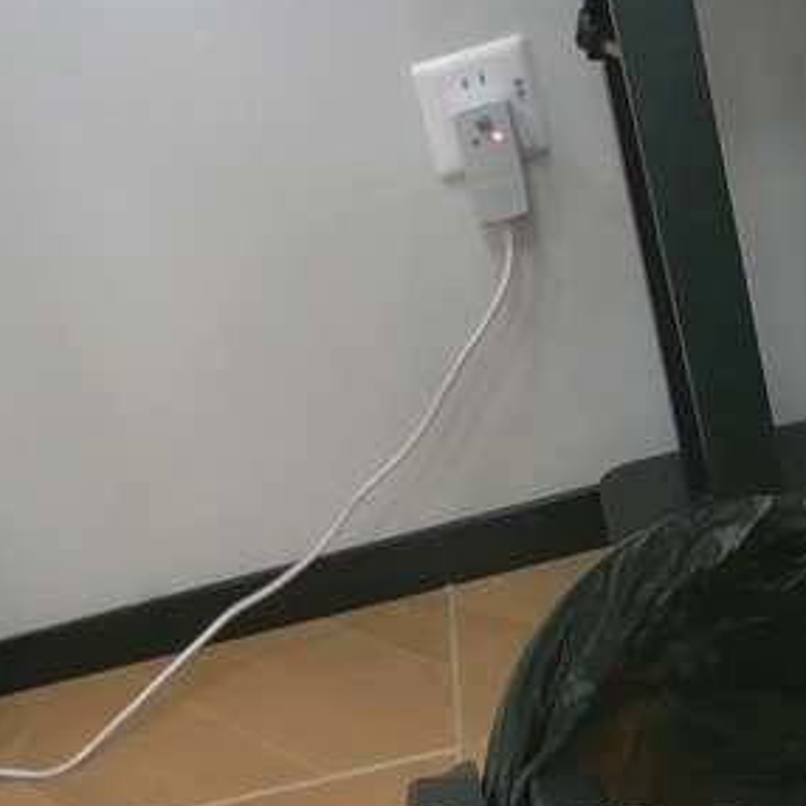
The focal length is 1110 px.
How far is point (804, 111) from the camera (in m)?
0.832
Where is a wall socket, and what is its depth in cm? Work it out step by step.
Location: (472, 77)
Edges: (422, 120), (537, 92)
Span in pixels = √((537 − 422)² + (120 − 92)²) = 118 px
Actual span ≈ 8.7 cm
Distance = focal length × actual span ÷ span in pixels = 1110 × 8.7 ÷ 118 = 81.8 cm
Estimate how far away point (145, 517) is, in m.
0.992
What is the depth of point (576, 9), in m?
0.794
